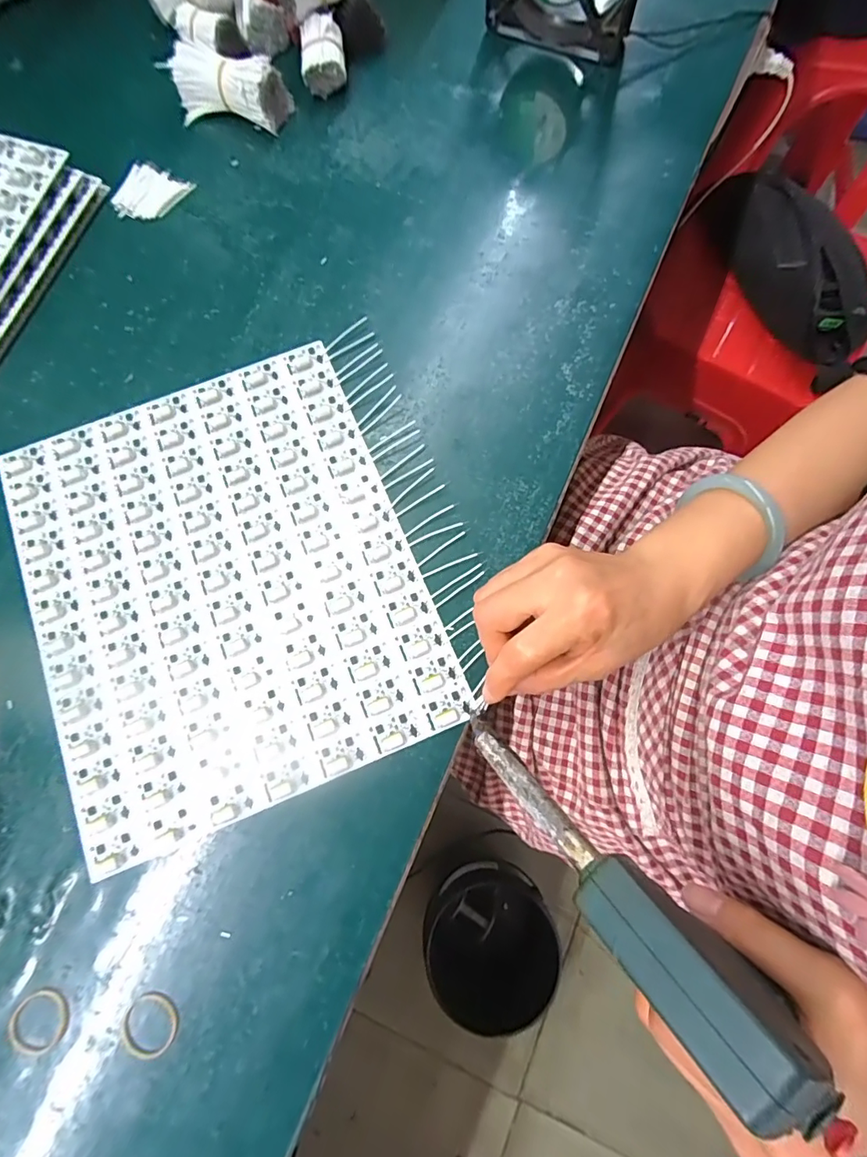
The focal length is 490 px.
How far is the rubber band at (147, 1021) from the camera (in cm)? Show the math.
Endpoints: (150, 991), (150, 1061)
Real size ~ 3.8 cm
Apparent size = 1061 - 991 = 70 px
Depth = focal length * real size / apparent size = 490 * 3.8 / 70 = 26.6 cm
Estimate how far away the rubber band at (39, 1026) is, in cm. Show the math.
Endpoints: (38, 989), (38, 1056)
Real size ~ 3.7 cm
Apparent size = 1056 - 989 = 67 px
Depth = focal length * real size / apparent size = 490 * 3.7 / 67 = 27.1 cm
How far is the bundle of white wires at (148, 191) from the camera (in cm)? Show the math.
Endpoints: (132, 165), (191, 193)
Real size ~ 5.4 cm
Apparent size = sqrt((191 - 132)**2 + (193 - 165)**2) = 65 px
Depth = focal length * real size / apparent size = 490 * 5.4 / 65 = 40.7 cm
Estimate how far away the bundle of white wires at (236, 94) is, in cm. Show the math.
Endpoints: (171, 80), (294, 104)
Real size ~ 10.3 cm
Apparent size = sqrt((294 - 171)**2 + (104 - 80)**2) = 125 px
Depth = focal length * real size / apparent size = 490 * 10.3 / 125 = 40.4 cm
